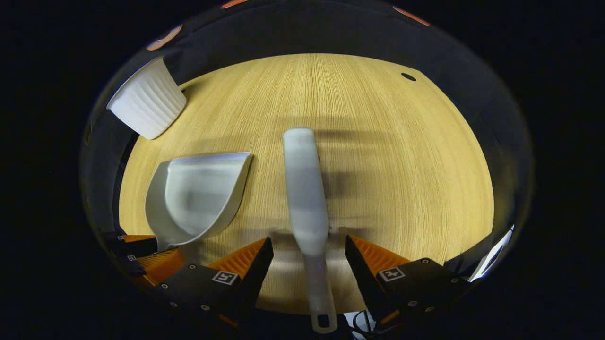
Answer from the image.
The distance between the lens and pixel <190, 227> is 16 cm.
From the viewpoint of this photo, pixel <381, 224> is 15 cm away.
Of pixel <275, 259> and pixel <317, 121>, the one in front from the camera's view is pixel <275, 259>.
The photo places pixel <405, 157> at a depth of 18 cm.
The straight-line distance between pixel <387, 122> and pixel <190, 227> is 35 cm.
